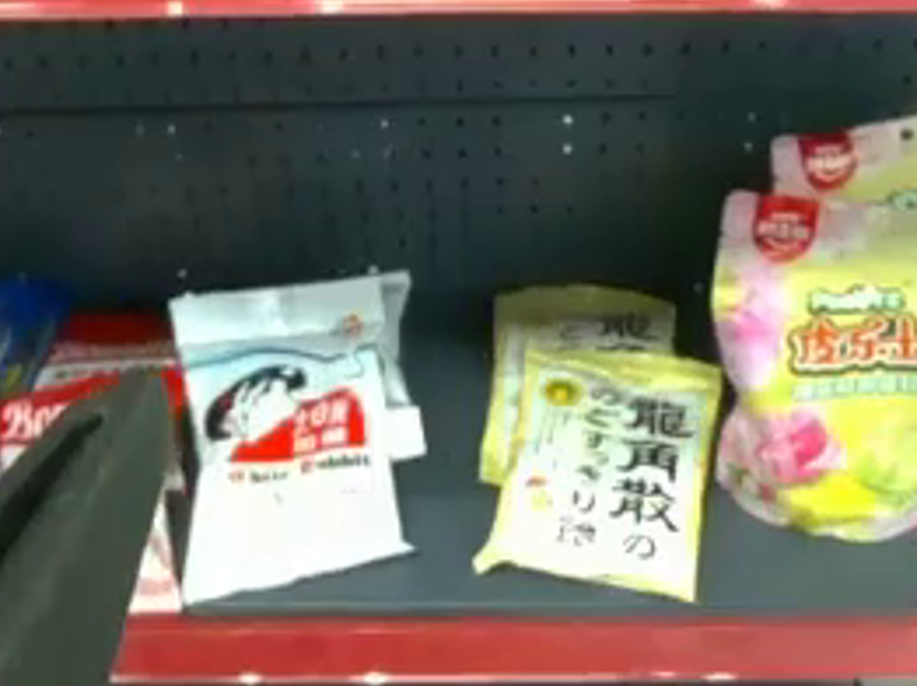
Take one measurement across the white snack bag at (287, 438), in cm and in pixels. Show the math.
Real size ≈ 12.6 cm
Endpoints: (198, 444), (398, 431)
Size in pixels = √((398 - 198)² + (444 - 431)²) = 200 px
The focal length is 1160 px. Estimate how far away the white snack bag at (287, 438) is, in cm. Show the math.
Depth = focal length × real size / size in pixels = 1160 × 12.6 / 200 = 73.1 cm
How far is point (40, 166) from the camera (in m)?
0.812
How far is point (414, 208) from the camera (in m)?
0.841
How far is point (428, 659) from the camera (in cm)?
70.9
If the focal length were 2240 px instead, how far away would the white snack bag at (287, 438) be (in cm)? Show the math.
Depth = focal length × real size / size in pixels = 2240 × 12.6 / 200 = 141.1 cm
